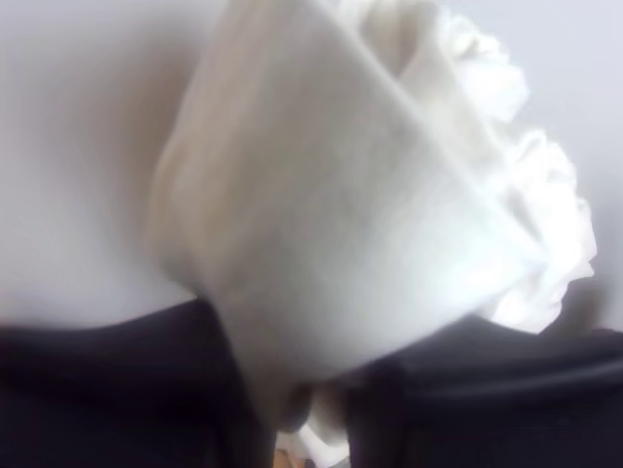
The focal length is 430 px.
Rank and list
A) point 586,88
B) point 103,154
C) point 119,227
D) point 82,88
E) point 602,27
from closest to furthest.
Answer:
point 602,27 < point 586,88 < point 82,88 < point 103,154 < point 119,227

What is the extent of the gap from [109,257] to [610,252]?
0.65 meters

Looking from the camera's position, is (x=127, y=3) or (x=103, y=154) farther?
(x=103, y=154)

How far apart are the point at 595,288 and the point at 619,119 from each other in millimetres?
263

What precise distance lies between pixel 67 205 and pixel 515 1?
525mm

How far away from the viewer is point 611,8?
0.24 m

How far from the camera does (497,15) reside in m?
0.26

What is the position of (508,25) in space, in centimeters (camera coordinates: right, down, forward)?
(15.2, -15.4, 26.8)

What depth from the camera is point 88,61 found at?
324mm

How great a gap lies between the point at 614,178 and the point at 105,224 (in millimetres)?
584

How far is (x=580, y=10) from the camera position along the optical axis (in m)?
0.25

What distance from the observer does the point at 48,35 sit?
305 mm

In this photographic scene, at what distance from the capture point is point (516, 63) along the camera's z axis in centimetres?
29.0

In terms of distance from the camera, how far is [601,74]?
0.919ft

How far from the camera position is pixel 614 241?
1.364 ft

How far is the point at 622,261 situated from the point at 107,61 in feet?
2.04

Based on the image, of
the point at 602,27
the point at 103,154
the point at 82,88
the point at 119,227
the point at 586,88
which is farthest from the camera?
the point at 119,227

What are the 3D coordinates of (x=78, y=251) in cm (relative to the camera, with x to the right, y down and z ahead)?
(-32.6, 3.4, 53.3)

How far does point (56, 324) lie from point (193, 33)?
0.69 meters

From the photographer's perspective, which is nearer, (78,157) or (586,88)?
(586,88)

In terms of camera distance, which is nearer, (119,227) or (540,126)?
(540,126)

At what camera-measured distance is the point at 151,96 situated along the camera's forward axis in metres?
0.35

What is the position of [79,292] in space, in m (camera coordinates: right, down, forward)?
(-0.374, 0.106, 0.615)
